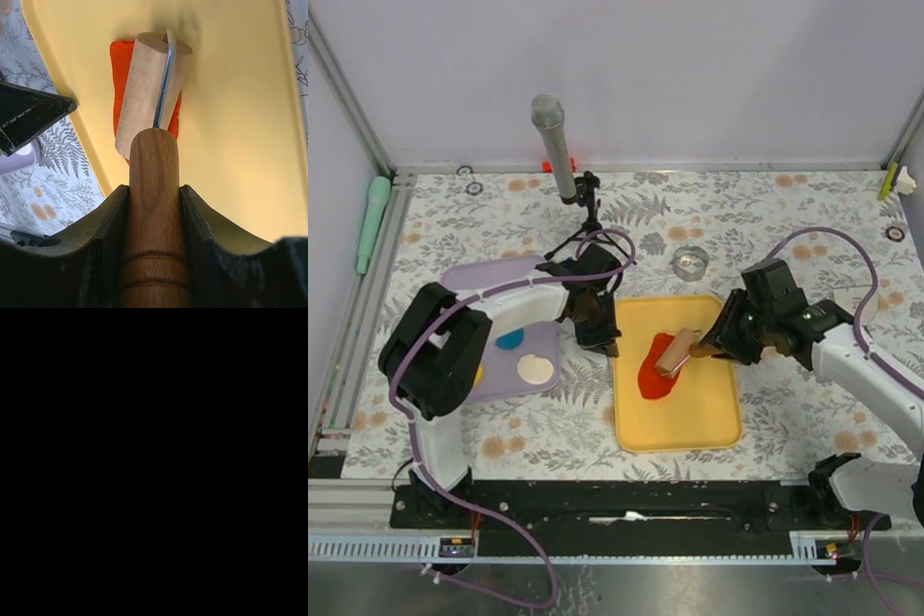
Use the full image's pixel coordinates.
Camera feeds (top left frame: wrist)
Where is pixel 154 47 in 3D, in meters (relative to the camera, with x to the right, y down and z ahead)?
(0.001, -0.068, 0.179)

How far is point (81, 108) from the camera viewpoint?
0.301 meters

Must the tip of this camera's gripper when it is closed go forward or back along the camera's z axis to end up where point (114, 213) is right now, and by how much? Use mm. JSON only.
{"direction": "back", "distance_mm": 45}

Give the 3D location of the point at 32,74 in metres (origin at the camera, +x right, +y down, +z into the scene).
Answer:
(-0.140, -0.091, 0.321)

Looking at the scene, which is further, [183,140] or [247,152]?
[183,140]

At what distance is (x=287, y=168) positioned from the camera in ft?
0.682

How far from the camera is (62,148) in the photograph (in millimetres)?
358

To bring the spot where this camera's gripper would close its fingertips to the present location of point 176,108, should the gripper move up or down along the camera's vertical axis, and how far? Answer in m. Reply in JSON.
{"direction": "up", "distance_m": 0.058}

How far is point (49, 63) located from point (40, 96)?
43mm

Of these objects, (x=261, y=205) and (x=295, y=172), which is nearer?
(x=295, y=172)

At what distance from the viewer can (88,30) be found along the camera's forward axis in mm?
247

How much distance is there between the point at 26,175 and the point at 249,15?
1.315 feet

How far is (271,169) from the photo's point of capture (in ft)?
0.708

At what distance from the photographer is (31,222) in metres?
0.527

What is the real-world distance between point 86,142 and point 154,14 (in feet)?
0.533

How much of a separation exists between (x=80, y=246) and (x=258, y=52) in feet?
0.556

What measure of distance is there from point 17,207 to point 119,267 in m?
0.494

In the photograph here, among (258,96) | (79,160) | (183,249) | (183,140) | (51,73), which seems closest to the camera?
(183,249)

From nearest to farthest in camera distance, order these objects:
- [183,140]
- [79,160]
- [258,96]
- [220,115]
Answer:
[258,96] < [220,115] < [183,140] < [79,160]

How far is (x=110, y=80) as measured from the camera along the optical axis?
0.855ft

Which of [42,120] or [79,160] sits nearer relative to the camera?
[42,120]

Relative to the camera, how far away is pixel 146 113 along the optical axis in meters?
0.200

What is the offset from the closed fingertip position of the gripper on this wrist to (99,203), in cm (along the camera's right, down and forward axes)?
(-7.4, 4.6, 22.2)

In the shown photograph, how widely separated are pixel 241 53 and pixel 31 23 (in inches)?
8.09

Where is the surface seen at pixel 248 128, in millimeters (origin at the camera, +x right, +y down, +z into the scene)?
(72, -19, 210)

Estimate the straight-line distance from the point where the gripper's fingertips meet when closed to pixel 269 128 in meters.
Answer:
0.106

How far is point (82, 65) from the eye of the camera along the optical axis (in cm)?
27.1
